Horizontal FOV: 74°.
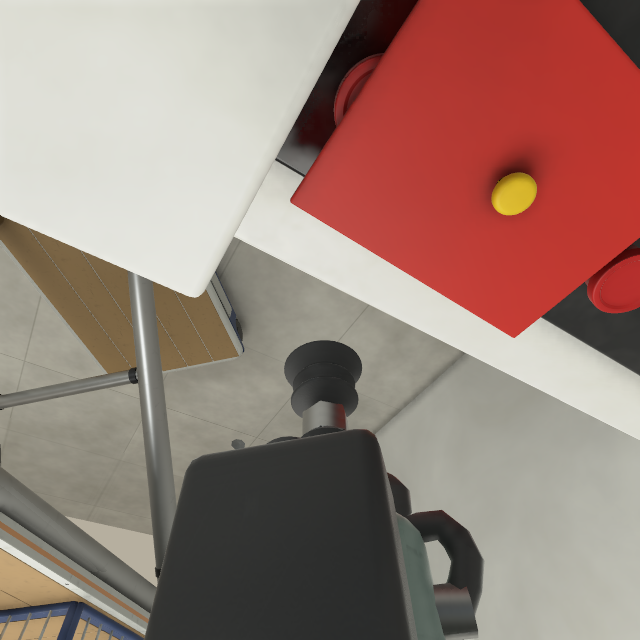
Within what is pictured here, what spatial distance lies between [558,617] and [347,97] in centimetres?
126.9

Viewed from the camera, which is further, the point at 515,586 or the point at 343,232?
the point at 515,586

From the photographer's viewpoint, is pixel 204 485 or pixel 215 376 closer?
pixel 204 485

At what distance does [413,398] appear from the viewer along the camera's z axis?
1.84 metres

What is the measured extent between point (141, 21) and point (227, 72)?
31mm

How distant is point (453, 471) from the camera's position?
147.5 centimetres

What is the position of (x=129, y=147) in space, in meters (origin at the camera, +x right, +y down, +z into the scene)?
(-0.075, -0.068, 0.166)

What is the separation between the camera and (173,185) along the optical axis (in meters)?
0.18

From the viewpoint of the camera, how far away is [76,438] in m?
1.95

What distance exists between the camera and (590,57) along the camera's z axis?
0.23 m

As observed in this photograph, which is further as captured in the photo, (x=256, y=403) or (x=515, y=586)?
(x=256, y=403)

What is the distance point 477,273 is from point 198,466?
28.4cm

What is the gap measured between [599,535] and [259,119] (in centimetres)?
124.0

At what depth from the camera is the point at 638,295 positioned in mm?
335

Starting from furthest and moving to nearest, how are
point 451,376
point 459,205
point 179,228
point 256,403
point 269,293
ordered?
point 256,403 > point 451,376 > point 269,293 > point 459,205 > point 179,228

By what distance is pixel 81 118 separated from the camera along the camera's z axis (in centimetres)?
15.9

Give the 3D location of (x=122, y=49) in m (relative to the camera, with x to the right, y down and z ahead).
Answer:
(-0.069, -0.094, 0.146)

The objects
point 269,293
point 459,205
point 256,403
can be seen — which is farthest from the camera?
point 256,403

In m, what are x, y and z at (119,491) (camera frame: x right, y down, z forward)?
(-1.072, 0.917, 2.248)

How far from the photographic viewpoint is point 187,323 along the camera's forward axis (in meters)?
1.36

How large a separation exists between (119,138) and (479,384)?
61.07 inches

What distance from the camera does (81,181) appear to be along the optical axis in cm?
17.4

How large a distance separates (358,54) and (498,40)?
97 millimetres
